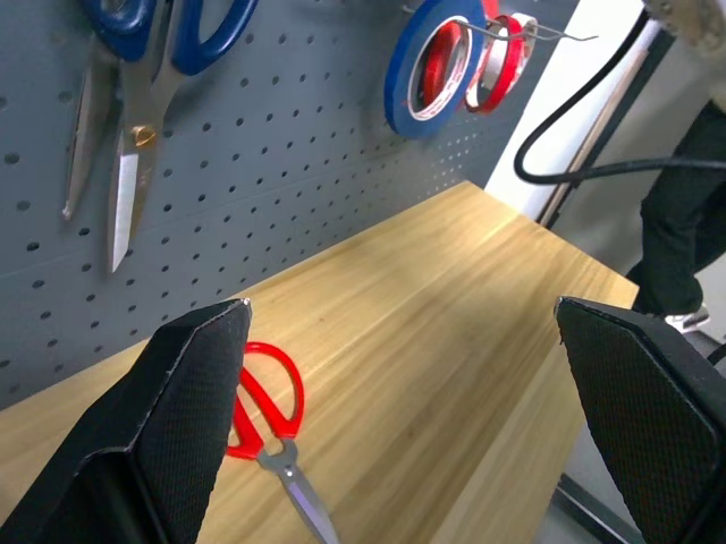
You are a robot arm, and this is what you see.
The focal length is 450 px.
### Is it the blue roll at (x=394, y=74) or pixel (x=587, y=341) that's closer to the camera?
pixel (x=587, y=341)

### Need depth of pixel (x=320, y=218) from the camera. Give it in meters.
about 0.432 meters

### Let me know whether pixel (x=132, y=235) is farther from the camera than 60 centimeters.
no

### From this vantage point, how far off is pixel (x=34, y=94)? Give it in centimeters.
about 18.5 centimeters

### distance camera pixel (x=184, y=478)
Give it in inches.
about 2.7 inches

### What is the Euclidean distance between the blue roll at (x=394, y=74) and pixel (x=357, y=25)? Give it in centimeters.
about 4.3 centimeters

